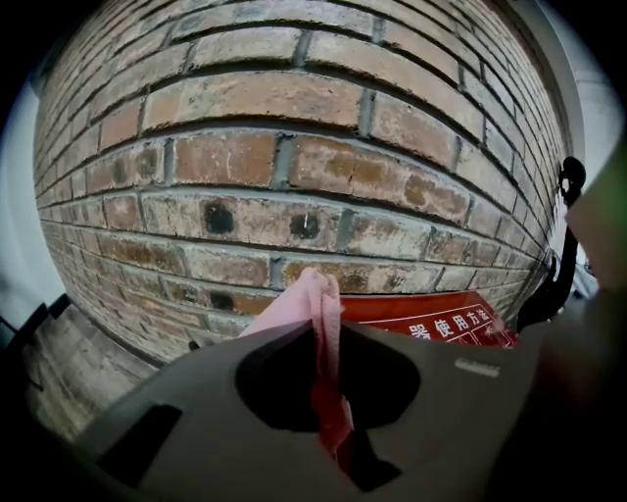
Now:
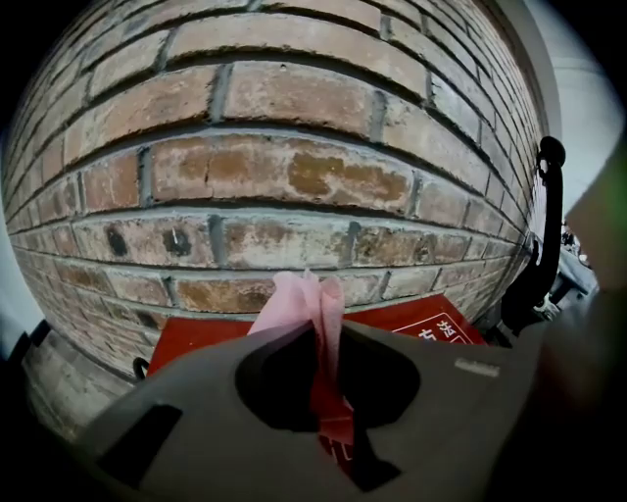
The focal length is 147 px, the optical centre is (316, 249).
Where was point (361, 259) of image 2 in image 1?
[430, 255]
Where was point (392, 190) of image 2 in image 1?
[457, 207]
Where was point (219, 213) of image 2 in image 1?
[351, 207]
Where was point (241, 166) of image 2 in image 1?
[378, 176]
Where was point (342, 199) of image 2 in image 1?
[430, 210]
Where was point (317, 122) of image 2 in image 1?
[426, 155]
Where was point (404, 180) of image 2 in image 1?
[464, 200]
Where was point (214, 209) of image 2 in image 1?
[346, 204]
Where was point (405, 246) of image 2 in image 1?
[458, 248]
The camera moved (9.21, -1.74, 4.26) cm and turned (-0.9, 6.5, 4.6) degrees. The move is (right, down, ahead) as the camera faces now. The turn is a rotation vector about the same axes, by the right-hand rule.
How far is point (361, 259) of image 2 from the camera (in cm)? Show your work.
Match in image 1: (430, 255)
Lens distortion: too large to triangulate
Depth ≈ 15.1 cm
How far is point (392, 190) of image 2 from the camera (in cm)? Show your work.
Match in image 1: (457, 207)
Lens distortion: too large to triangulate
Depth ≈ 12.4 cm
